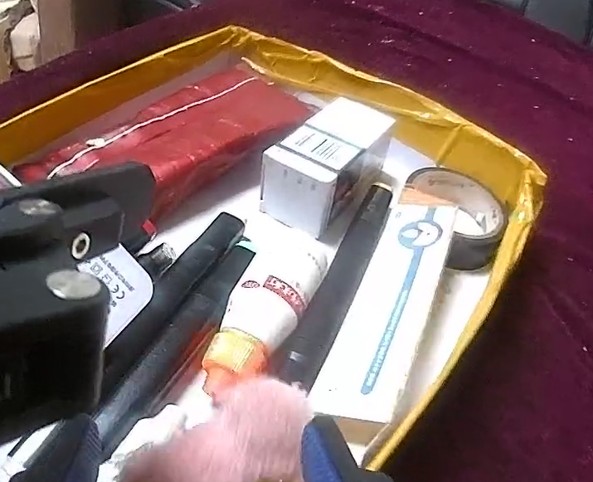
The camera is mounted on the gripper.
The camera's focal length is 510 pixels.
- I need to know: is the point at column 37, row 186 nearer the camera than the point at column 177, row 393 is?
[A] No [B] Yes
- B
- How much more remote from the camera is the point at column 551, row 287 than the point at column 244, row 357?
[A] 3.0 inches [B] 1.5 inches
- A
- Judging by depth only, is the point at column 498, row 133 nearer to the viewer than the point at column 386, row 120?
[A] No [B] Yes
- A
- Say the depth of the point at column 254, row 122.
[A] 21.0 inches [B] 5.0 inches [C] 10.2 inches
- C
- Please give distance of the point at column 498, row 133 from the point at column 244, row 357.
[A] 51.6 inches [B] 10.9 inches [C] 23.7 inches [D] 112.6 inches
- B
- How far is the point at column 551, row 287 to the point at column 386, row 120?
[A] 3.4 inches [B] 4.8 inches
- B
